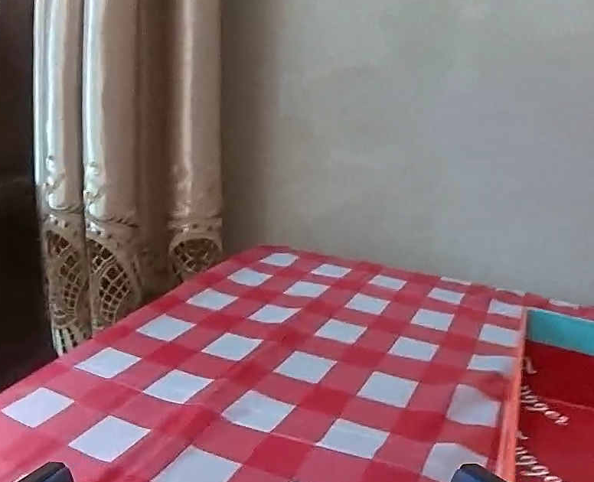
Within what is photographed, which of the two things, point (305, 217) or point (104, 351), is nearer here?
point (104, 351)

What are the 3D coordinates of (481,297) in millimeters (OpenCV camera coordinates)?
(171, 49, 512)

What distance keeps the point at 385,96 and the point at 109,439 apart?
1.481ft

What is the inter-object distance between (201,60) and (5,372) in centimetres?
45.0

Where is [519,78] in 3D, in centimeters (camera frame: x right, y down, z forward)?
(22.3, -16.9, 53.2)

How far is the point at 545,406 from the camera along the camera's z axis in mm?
324

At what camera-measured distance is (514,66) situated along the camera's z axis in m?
0.531

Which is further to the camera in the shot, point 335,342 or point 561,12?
point 561,12

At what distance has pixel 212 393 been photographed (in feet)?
1.055

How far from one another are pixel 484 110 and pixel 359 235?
0.638 feet

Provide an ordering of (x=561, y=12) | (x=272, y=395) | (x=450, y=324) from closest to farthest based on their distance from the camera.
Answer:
1. (x=272, y=395)
2. (x=450, y=324)
3. (x=561, y=12)

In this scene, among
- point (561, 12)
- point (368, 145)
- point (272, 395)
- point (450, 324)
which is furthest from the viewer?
point (368, 145)

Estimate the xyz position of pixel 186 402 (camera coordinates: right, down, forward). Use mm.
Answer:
(-63, 91, 313)

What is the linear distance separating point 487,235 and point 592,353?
0.874 ft

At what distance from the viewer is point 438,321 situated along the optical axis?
1.487 feet

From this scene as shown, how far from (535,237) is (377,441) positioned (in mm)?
353

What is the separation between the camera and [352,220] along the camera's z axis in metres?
0.633

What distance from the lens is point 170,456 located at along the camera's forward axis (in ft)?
0.867

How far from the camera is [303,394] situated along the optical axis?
332mm

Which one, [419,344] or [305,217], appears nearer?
[419,344]

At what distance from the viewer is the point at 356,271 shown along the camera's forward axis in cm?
55.6

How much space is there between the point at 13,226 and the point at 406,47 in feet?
1.616

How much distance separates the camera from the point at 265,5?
24.42 inches
